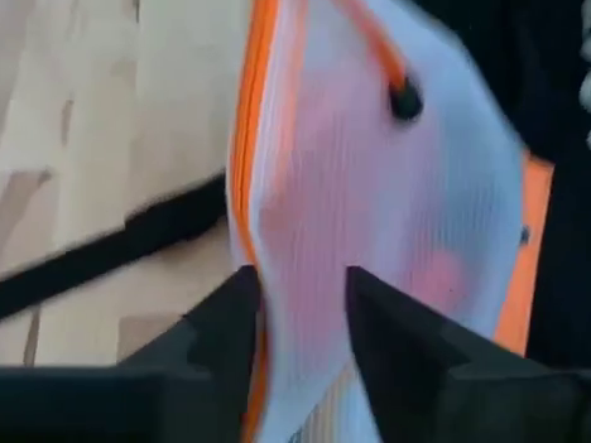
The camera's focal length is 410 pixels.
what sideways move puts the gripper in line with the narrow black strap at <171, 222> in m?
Left: 0.066 metres
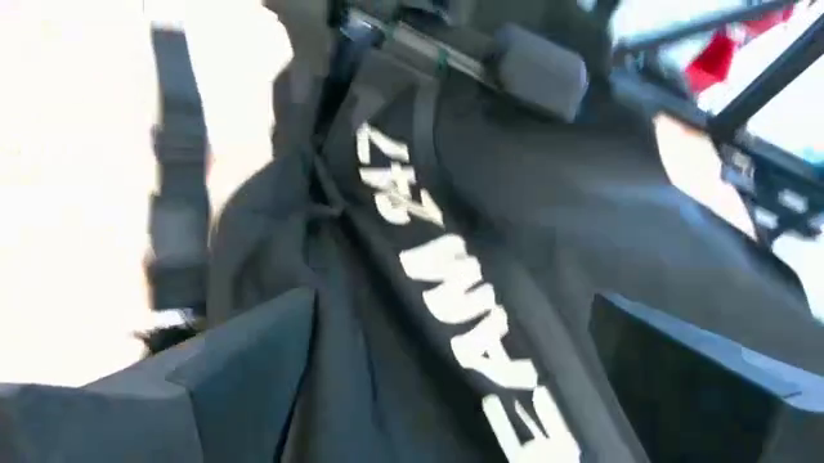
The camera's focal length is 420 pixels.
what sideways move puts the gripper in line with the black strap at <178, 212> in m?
Left: 0.144 metres
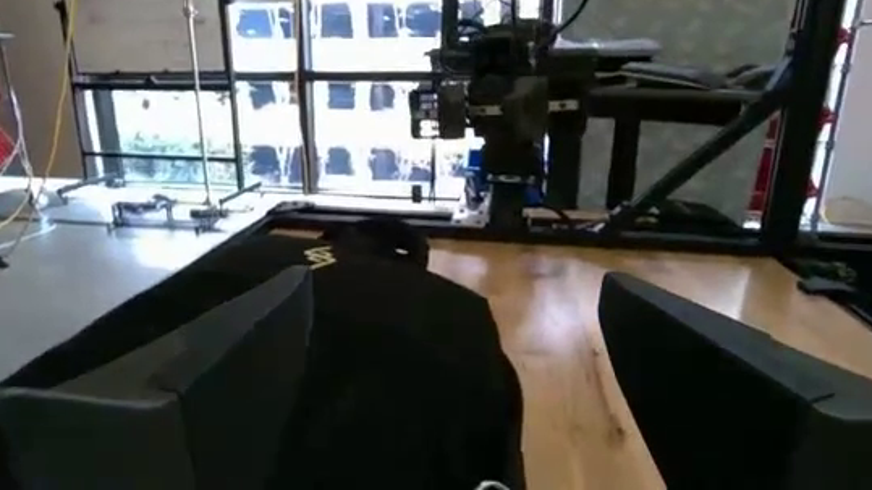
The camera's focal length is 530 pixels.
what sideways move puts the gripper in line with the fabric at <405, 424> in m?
Left: 0.014 metres
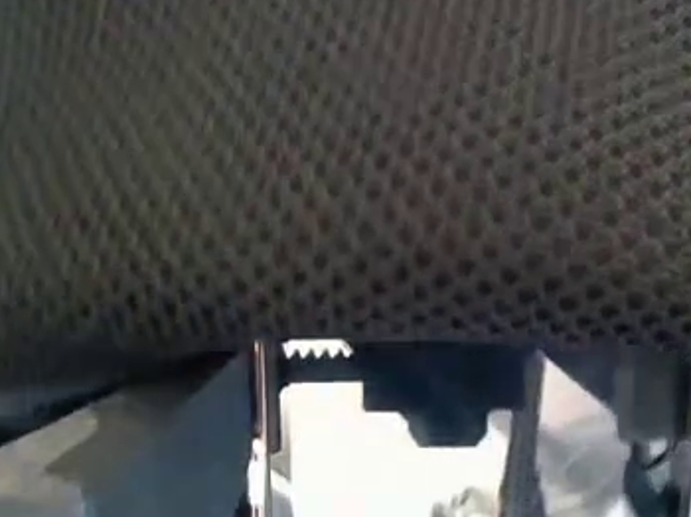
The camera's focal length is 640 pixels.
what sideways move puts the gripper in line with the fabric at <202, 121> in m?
Left: 0.039 metres
